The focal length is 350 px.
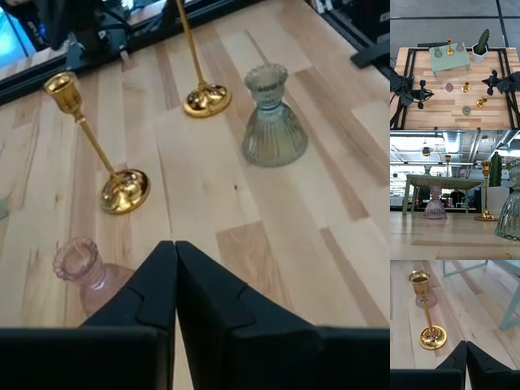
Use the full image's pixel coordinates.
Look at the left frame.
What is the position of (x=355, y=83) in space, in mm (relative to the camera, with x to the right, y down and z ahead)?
(195, -137, 464)

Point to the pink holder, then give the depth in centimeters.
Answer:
(79, 265), 27.0 centimeters

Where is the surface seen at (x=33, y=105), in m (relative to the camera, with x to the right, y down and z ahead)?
(-0.328, -0.182, 0.672)

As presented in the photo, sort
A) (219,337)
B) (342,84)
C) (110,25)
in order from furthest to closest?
(110,25), (342,84), (219,337)

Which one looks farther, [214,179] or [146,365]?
[214,179]

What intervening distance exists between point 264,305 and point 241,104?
0.46m

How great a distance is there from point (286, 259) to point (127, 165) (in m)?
0.25

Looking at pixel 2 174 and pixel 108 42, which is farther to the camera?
pixel 108 42

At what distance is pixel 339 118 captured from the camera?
43.3cm

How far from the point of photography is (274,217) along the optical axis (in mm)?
368

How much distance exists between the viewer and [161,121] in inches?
20.50

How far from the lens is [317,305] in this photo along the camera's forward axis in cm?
30.4

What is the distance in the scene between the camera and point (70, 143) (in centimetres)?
54.9

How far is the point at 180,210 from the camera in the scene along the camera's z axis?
0.40m

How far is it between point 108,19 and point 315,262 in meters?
0.59

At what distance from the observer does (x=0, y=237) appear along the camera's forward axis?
447mm

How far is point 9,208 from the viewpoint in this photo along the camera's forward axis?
48.2 centimetres

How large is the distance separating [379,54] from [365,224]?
0.25 m
